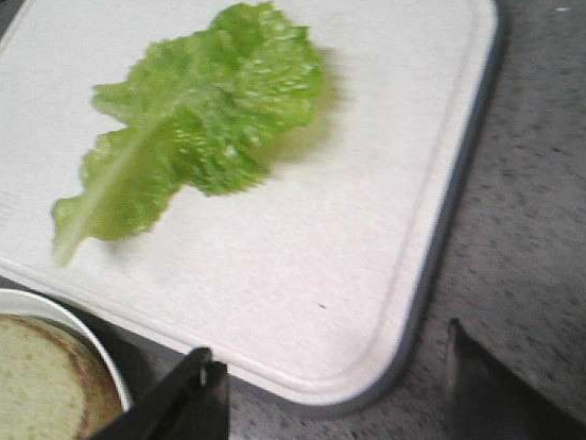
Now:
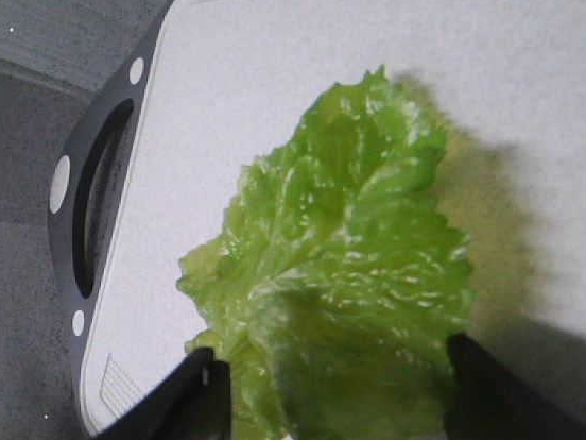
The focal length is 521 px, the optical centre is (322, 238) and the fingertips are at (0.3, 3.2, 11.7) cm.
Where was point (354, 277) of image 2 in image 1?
[255, 82]
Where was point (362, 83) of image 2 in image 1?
[258, 6]
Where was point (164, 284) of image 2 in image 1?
[48, 117]
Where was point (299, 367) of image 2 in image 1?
[227, 115]
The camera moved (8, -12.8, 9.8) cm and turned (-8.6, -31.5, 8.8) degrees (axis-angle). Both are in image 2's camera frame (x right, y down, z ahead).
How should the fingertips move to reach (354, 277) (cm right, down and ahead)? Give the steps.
Match in image 1: (255, 82)
Lens distortion: small
With the camera's turn undone = (255, 82) rotated by (8.6, 31.5, -8.8) degrees = (525, -35)
Shift in y = -35 - 277 = -312 px
Pixels from centre = -35 - 238 = -273 px
Depth = (focal length * move down - pixels from centre * move ahead) / shift = (521 * (-12.8) - (-273) * 9.8) / (-312) = (-6668.8 - (-2675.4)) / (-312) = -3993.4 / (-312) = 12.8 cm
Right of the camera = (x - centre x) * depth / focal length = (354 - 322) * 12.8 / 521 = 0.8 cm
Down from the camera = (y - centre y) * depth / focal length = (277 - 238) * 12.8 / 521 = 1.0 cm
Offset = (right, down, depth) - fingertips = (0.8, 1.0, 12.8) - (0.3, 3.2, 11.7) = (0.5, -2.2, 1.1) cm
Between the fingers? no
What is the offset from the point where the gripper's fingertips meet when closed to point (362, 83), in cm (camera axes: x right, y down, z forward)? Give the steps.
Match in image 1: (258, 6)
Lens distortion: small
With the camera's turn undone = (258, 6) rotated by (8.6, 31.5, -8.8) degrees = (516, -127)
Shift in y = -127 - 83 = -210 px
Pixels from centre = -127 - 238 = -365 px
Depth = (focal length * move down - pixels from centre * move ahead) / shift = (521 * (-12.8) - (-365) * 9.8) / (-210) = (-6668.8 - (-3577)) / (-210) = -3091.8 / (-210) = 14.7 cm
Right of the camera = (x - centre x) * depth / focal length = (362 - 322) * 14.7 / 521 = 1.1 cm
Down from the camera = (y - centre y) * depth / focal length = (83 - 238) * 14.7 / 521 = -4.4 cm
Offset = (right, down, depth) - fingertips = (1.1, -4.4, 14.7) - (0.3, 3.2, 11.7) = (0.8, -7.6, 3.0) cm
Between the fingers? no
